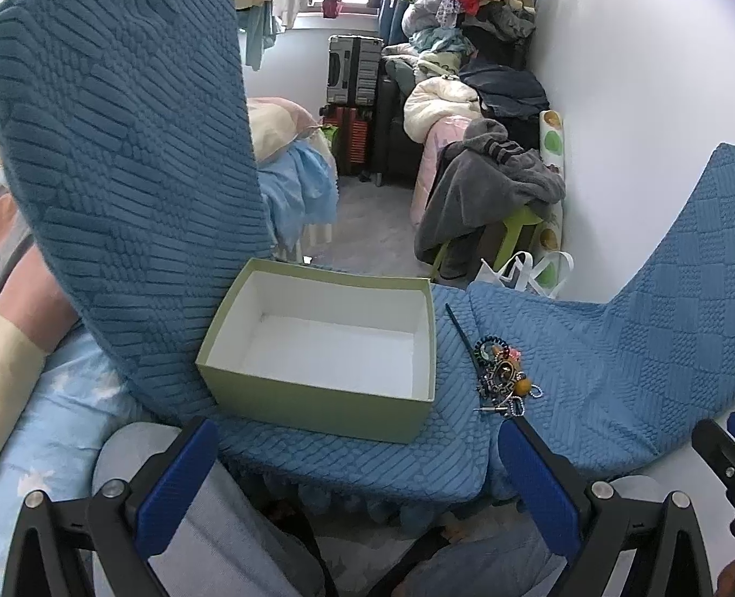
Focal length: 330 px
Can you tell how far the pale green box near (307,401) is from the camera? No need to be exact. 0.31 m
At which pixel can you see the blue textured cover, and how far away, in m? (373,458), 0.35 m
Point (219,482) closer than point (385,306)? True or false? true
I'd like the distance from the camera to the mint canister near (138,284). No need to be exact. not in frame
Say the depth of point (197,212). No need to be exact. 0.33 m
